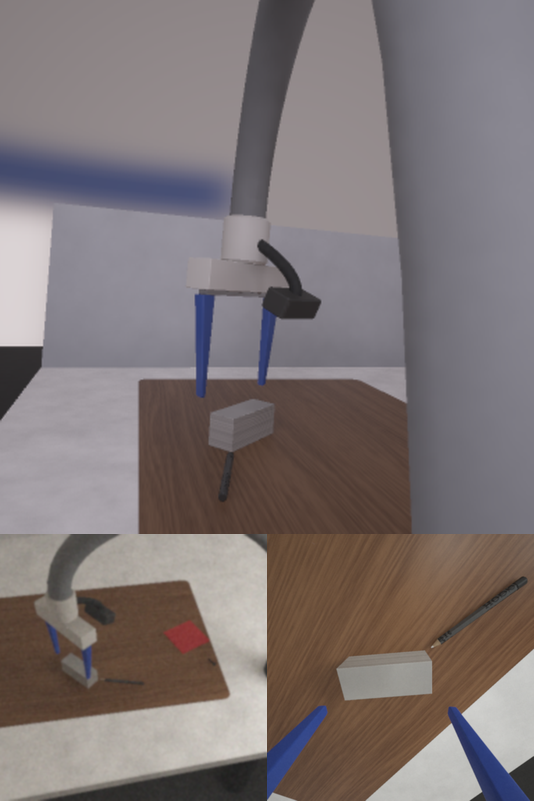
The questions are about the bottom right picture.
please estimate depth for the pencil at 481,610
In centimeters, please. A rough figure will do.
14 centimetres
is the surface at 472,775 behind the block at 385,675 depth-wise
(Y/N)
Y
What depth does the camera see the surface at 370,774 at? In centimeters, please. A rough figure will do.
23 centimetres
how about the surface at 527,586, is it farther than 7 centimetres from the camera
(Y/N)
Y
What distance separates the surface at 282,657 from the camera? In centimeters, please. A rough figure will do.
16 centimetres
I'm trying to figure out if the surface at 414,607 or the surface at 326,793 is closer to the camera. Which?
the surface at 414,607
